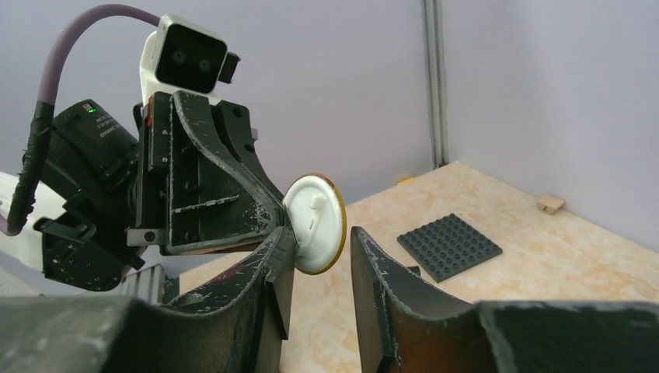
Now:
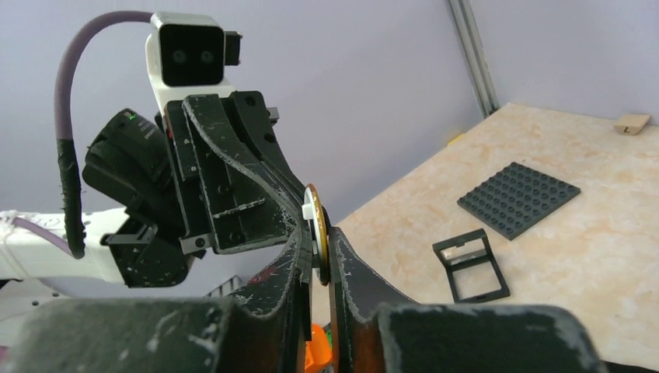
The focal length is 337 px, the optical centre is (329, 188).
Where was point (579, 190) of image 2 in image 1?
[501, 251]
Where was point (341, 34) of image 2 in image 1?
[328, 56]
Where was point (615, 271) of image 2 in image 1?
hidden
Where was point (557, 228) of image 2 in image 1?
[478, 280]
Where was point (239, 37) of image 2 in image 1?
moved
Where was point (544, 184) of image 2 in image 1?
[474, 239]
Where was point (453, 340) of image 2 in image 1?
on the gripper
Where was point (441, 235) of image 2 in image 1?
hidden
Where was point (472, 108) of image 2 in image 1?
[425, 157]
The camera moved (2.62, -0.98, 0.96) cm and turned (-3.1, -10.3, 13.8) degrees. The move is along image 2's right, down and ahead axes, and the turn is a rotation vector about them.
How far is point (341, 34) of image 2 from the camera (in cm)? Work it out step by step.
Same point in image 1: (328, 56)
Lens distortion: small
Corrected for the turn = (328, 56) rotated by (3.1, 10.3, -13.8) degrees = (354, 30)
Disparity in x = 354 − 341 = 13 px
Pixels from centre = 354 − 329 = 25 px
Depth = (focal length × move right − pixels from centre × move ahead) ÷ disparity = (337 × 2.62 − 25 × 0.96) ÷ 13 = (882.94 − 24) ÷ 13 = 858.94 ÷ 13 = 66.1 cm
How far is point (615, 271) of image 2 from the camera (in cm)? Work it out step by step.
Same point in image 1: hidden, so can't triangulate
Depth ≈ 38.4 cm
